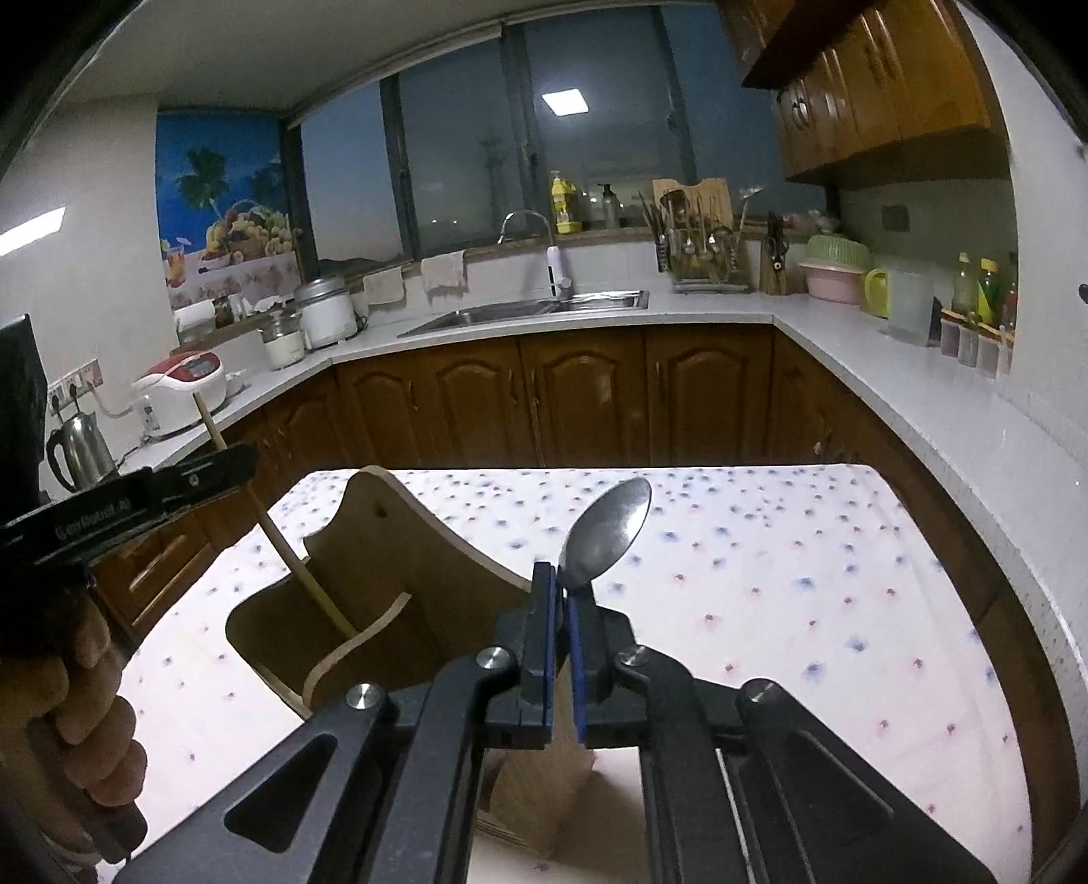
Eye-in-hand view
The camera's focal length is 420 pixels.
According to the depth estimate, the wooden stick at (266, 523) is 164 mm from the camera.
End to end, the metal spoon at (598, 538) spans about 36 mm.
